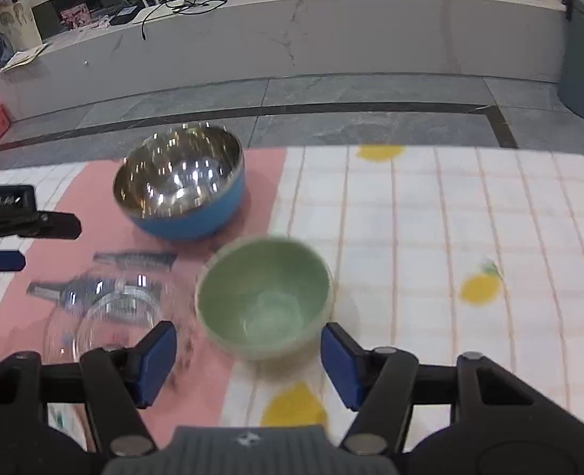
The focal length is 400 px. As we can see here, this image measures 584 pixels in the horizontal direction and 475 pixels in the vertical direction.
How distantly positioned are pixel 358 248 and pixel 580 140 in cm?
111.0

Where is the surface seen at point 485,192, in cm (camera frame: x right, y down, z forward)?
(19.9, -4.5, 37.6)

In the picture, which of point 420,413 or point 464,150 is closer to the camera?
point 420,413

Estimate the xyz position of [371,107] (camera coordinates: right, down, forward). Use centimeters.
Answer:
(25.5, -40.4, 119.6)

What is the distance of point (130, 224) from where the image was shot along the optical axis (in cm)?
41.6

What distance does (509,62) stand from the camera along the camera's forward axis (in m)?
1.17

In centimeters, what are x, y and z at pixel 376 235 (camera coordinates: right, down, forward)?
(7.8, -0.2, 36.3)

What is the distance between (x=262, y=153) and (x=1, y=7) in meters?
1.90

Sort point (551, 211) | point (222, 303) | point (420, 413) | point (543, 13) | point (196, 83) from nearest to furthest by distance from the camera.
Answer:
point (420, 413) < point (222, 303) < point (551, 211) < point (543, 13) < point (196, 83)

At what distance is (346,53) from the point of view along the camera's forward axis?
127.2 centimetres

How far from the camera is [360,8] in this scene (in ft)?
3.74

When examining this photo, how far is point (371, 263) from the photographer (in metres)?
0.34

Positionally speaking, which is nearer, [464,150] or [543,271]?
[543,271]

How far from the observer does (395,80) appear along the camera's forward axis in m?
1.28

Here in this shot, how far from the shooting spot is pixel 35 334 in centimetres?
33.5

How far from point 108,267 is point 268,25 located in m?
1.14

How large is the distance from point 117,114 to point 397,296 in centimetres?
145.0

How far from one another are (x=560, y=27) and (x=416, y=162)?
119.3 cm

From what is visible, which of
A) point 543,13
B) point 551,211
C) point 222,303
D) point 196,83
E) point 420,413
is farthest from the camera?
point 196,83

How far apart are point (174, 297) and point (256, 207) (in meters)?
0.12

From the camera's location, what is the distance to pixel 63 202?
46.5cm

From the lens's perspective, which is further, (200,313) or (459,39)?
(459,39)

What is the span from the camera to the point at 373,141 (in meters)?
1.09
